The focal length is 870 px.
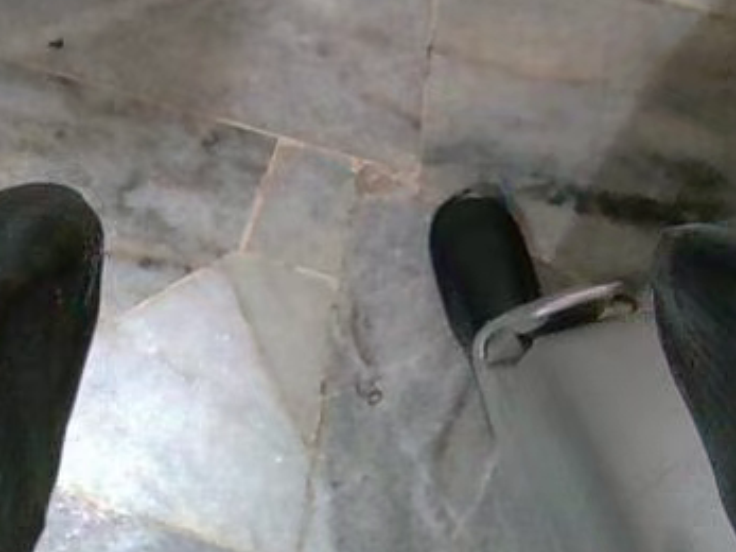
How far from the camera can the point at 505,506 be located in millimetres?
652

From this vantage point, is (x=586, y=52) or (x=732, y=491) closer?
(x=732, y=491)

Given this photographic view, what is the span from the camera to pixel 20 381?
7.5 centimetres

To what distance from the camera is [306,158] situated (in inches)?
25.05

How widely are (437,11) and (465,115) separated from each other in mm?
80

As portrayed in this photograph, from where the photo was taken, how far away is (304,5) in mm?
626

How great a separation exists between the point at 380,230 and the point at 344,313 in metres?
0.067

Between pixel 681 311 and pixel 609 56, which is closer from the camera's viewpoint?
pixel 681 311

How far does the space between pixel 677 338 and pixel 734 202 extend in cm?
58.7

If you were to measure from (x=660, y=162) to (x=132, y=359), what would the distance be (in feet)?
1.383

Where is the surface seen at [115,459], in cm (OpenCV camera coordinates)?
(-19.3, 13.9, 66.0)

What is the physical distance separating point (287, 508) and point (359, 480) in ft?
0.192

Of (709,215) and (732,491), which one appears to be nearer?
(732,491)

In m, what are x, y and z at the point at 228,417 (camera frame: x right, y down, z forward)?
(-0.106, 0.105, 0.653)

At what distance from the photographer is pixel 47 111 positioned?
63.8 cm

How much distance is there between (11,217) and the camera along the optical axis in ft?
0.274

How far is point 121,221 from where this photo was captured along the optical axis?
25.32 inches

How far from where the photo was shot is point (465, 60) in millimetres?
628

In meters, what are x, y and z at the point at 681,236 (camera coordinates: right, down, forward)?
(0.037, -0.005, 0.102)

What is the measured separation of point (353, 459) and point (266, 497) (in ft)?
0.236

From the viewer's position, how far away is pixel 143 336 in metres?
0.650
